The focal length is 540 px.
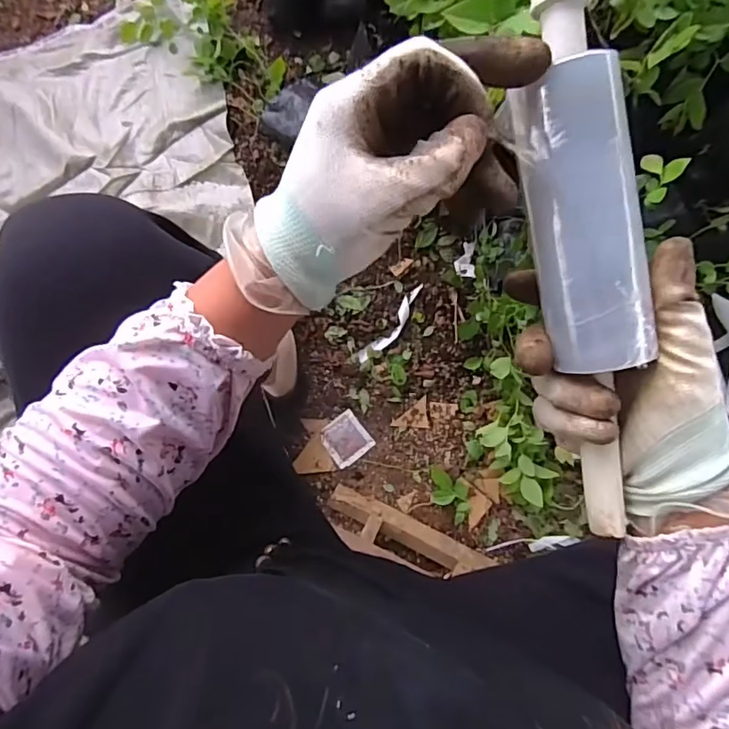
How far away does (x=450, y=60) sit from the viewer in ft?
0.751

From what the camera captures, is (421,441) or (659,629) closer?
(659,629)

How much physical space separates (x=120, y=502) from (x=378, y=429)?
1.864ft

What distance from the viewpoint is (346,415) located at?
0.832 m

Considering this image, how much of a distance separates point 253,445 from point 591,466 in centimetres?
26.0

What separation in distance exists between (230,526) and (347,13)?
2.497ft

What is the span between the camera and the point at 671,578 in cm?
29.8

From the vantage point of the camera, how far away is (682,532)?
0.960 feet

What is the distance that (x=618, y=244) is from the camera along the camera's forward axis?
10.56 inches

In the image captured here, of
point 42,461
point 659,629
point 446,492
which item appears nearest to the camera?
point 42,461

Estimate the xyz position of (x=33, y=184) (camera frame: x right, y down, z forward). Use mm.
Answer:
(-497, -270, 803)

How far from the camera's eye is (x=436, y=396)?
0.828 metres

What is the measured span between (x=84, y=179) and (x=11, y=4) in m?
0.430

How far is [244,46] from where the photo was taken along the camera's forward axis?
814 mm

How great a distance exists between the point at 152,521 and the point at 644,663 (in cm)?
29.9

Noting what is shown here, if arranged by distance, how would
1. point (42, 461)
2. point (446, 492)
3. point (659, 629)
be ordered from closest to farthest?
point (42, 461) → point (659, 629) → point (446, 492)

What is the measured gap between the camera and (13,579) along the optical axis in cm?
24.5

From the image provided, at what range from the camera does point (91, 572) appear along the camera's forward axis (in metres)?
0.292

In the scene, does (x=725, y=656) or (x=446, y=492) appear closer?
(x=725, y=656)

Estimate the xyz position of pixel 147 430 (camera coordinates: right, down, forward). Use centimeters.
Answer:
(-11.0, 3.3, 27.0)

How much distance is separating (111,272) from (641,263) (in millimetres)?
315

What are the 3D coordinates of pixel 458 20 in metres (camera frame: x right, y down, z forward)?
(0.092, -0.337, 0.524)

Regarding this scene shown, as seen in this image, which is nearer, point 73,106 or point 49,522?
point 49,522
